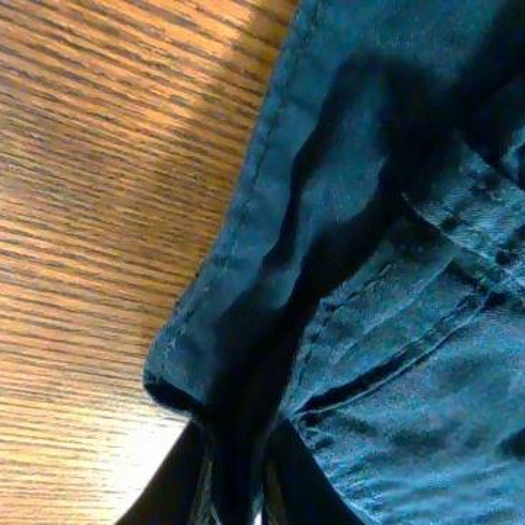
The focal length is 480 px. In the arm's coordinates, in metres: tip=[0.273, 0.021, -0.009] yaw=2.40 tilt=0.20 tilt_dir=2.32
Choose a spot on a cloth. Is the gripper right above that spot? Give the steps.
Cloth: pixel (428, 358)
Where the gripper would land: (234, 415)
Offset right in the image ≈ 0.038 m
Offset up in the image ≈ 0.015 m
Image right, in the arm's axes = (cos(yaw), sin(yaw)) = (cos(2.40), sin(2.40)) = (-0.737, 0.675)
Image up, in the arm's axes = (-sin(yaw), cos(yaw)) = (-0.675, -0.737)
Move = offset right × image right + offset up × image up = 0.038 × (-0.737, 0.675) + 0.015 × (-0.675, -0.737) = (-0.038, 0.015) m
Goal = tip + move = (0.273, 0.021) + (-0.038, 0.015) = (0.235, 0.036) m
Distance to move = √((-0.038)² + 0.015²) = 0.041 m
Lined up (within 0.02 m)? 0.041 ≥ 0.02, so no
